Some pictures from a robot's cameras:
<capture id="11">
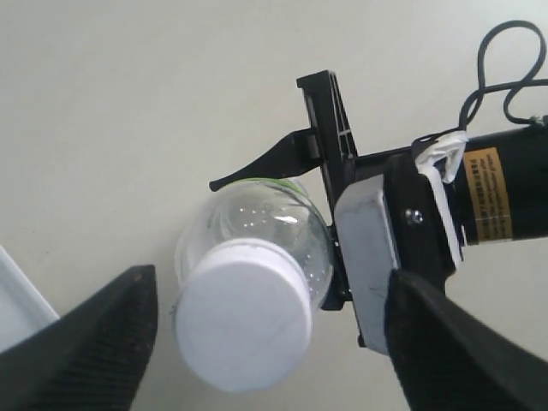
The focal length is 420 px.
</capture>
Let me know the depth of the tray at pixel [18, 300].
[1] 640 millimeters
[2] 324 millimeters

2

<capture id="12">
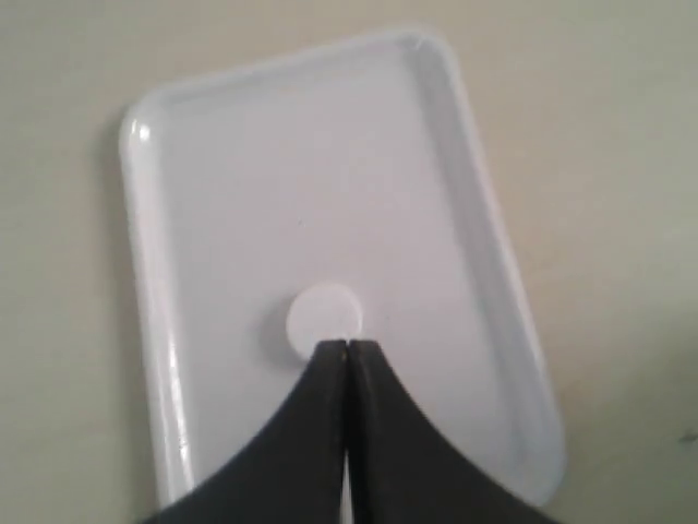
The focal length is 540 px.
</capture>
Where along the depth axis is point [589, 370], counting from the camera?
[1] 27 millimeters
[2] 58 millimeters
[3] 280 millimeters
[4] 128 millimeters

3

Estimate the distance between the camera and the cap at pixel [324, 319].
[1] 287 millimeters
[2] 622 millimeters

1

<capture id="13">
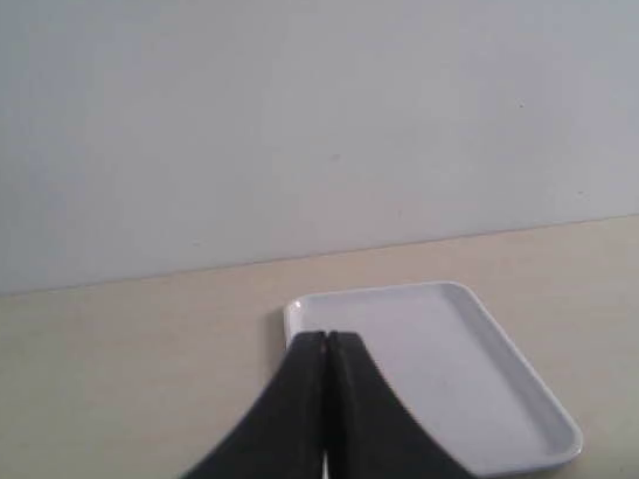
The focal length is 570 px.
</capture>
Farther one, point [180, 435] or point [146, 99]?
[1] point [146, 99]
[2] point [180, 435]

1

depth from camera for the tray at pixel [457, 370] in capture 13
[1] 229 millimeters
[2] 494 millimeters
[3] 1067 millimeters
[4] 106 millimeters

2

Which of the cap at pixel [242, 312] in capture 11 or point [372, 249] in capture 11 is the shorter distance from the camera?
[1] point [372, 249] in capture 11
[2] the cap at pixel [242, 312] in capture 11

2

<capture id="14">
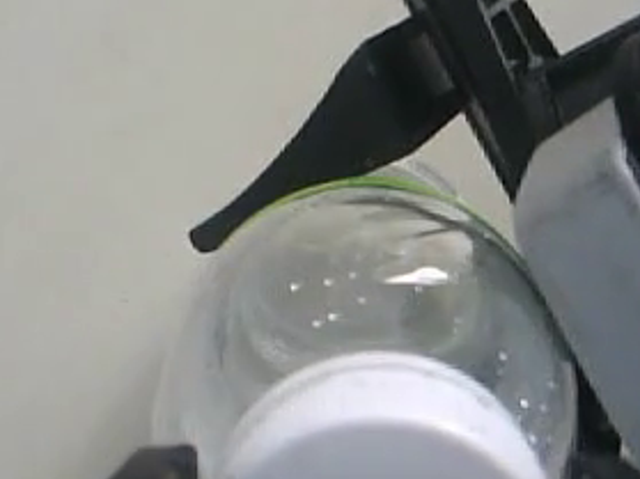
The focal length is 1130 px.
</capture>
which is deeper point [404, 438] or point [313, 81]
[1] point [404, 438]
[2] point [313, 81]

2

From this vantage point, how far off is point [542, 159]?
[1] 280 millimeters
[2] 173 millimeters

2

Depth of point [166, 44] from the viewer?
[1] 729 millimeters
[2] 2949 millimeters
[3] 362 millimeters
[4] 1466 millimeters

3

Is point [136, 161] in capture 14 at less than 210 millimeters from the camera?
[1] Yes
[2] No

2

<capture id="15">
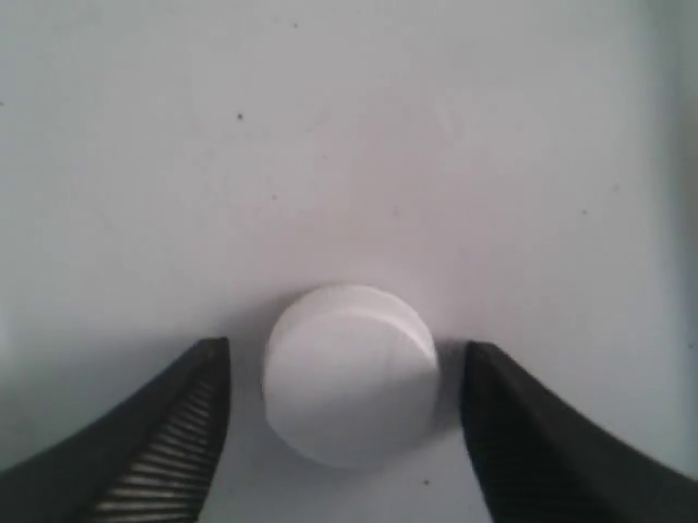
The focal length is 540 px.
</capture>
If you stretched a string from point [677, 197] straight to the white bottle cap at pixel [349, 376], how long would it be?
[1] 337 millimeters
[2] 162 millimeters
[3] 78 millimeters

3

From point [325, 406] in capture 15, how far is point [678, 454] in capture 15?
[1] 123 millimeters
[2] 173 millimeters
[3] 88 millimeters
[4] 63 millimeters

3

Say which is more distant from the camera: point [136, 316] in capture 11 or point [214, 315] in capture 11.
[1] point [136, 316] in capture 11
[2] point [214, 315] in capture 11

2

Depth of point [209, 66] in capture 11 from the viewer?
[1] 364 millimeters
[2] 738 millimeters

1

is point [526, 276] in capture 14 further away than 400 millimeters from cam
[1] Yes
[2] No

2

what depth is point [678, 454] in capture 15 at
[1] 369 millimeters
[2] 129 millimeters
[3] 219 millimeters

2

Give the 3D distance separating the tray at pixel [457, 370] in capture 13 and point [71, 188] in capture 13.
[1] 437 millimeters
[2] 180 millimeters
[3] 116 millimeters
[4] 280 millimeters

1

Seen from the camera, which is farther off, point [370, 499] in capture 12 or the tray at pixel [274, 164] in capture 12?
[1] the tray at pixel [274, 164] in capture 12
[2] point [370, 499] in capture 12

1

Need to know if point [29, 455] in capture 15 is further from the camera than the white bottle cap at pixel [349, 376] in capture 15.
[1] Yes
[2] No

1

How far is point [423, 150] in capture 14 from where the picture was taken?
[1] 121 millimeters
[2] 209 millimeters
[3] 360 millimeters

3

